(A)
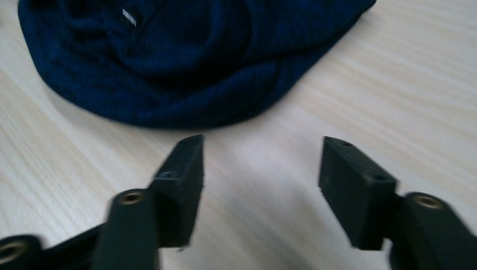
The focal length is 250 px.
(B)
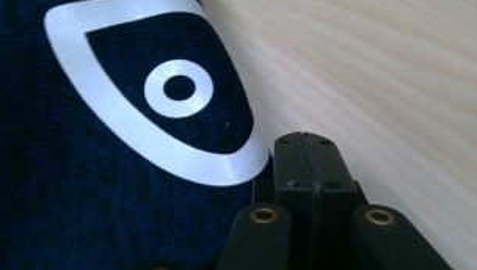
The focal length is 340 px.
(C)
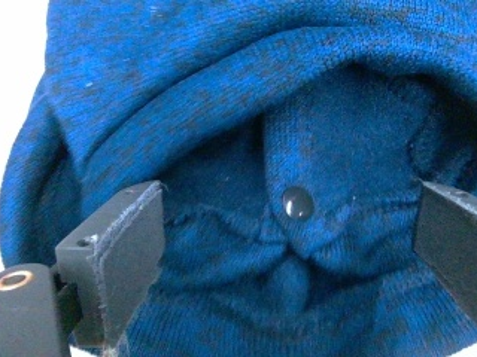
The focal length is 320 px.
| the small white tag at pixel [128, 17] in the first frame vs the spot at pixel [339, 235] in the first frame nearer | The spot at pixel [339, 235] in the first frame |
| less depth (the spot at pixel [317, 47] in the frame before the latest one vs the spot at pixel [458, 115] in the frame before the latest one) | The spot at pixel [458, 115] in the frame before the latest one |
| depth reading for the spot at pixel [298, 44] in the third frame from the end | 16 cm |
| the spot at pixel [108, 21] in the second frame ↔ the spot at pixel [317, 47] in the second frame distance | 9 cm |
